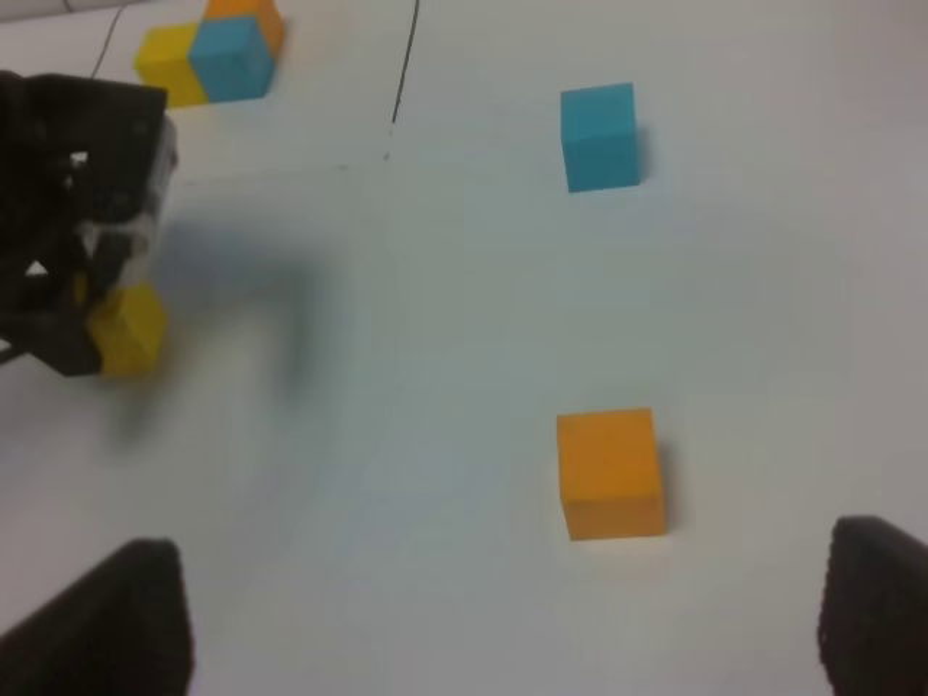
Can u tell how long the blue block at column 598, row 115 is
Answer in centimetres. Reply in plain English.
End to end, the blue block at column 598, row 115 spans about 5.6 centimetres.
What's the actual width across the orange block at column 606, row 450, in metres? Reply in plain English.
The physical width of the orange block at column 606, row 450 comes out to 0.039 metres.
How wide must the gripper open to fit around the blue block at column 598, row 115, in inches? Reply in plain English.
To fit around the blue block at column 598, row 115, the fingers should spread 1.5 inches.
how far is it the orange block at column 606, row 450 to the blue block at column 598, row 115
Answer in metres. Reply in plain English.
The actual distance between the orange block at column 606, row 450 and the blue block at column 598, row 115 is close to 0.206 metres.
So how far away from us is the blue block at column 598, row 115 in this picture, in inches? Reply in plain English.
The depth of the blue block at column 598, row 115 is 18.8 inches.
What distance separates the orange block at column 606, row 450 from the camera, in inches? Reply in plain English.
The distance between the lens and the orange block at column 606, row 450 is 14.1 inches.
